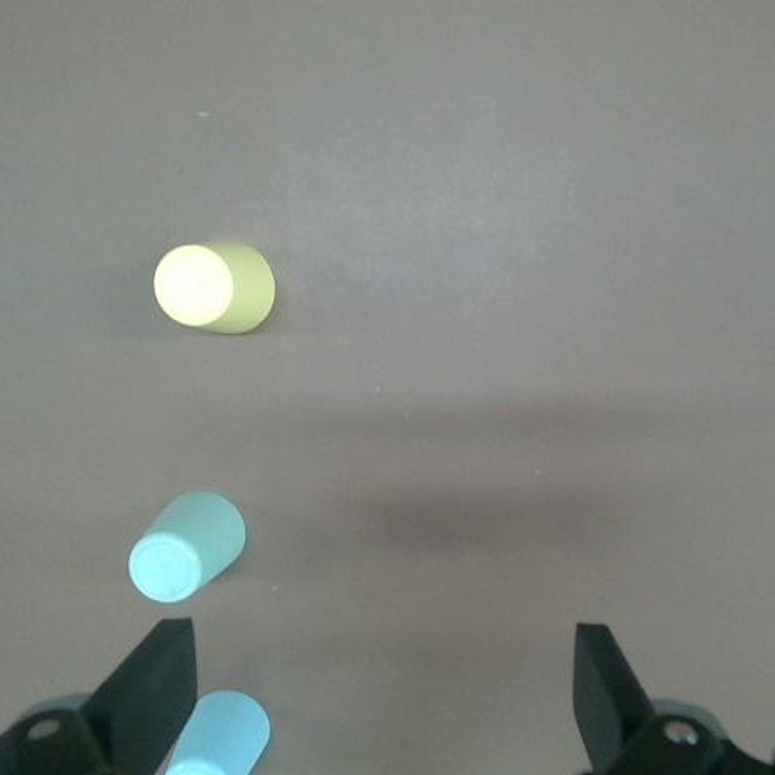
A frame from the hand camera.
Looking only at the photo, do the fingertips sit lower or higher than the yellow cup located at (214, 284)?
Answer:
The fingertips are lower in the photo.
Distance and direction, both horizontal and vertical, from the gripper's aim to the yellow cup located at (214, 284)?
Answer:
Translate 0.141 meters to the left and 0.109 meters up.
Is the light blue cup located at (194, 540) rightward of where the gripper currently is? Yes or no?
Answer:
No.
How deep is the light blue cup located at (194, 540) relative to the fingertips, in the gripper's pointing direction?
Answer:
Something like 0.323 meters.
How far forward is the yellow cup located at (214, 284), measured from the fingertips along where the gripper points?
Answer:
0.304 meters more.
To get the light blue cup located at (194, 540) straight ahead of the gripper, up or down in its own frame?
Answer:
In gripper coordinates, the vertical direction toward the light blue cup located at (194, 540) is down.
